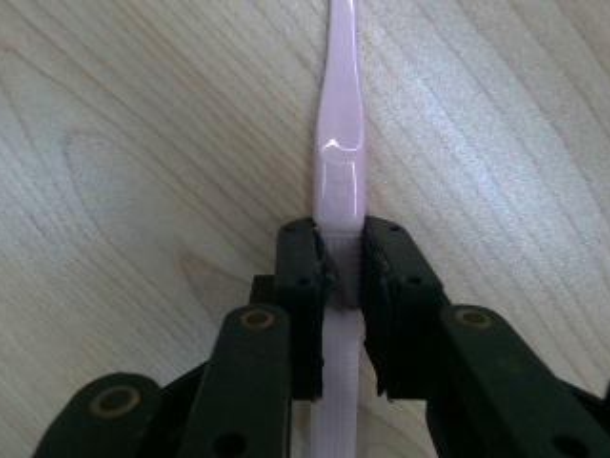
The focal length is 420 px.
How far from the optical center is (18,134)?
107 mm

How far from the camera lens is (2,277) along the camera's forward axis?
115 mm

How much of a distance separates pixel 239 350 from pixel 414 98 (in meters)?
0.074

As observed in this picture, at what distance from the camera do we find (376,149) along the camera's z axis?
0.103 meters

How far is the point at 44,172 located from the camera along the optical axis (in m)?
0.109

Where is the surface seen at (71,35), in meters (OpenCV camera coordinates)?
(-0.058, -0.048, 0.101)

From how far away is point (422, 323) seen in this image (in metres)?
0.074

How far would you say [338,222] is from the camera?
89 mm

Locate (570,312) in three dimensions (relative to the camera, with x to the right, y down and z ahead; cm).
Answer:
(7.3, 2.3, 11.3)

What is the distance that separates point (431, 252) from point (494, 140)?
0.107ft

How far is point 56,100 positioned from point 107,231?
36 millimetres

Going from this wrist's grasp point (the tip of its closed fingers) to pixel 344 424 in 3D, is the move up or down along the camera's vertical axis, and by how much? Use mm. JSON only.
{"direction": "down", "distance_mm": 41}

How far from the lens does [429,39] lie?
10.0 cm

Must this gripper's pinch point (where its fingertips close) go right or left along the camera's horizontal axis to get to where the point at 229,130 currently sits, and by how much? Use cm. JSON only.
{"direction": "left", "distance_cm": 2.7}

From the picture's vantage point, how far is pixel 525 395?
0.177 feet

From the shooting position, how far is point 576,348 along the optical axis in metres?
0.116

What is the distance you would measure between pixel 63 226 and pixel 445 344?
3.95 inches

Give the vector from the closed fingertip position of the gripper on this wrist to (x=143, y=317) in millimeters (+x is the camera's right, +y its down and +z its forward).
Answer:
(-54, 19, 4)

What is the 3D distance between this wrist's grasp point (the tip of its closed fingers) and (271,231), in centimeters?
1.8

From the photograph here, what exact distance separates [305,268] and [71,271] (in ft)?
0.249

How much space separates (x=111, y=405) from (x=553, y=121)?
112mm

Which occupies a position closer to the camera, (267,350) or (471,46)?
(267,350)

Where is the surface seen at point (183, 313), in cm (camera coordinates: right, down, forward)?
(-3.4, 2.4, 11.6)

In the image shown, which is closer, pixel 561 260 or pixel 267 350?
pixel 267 350
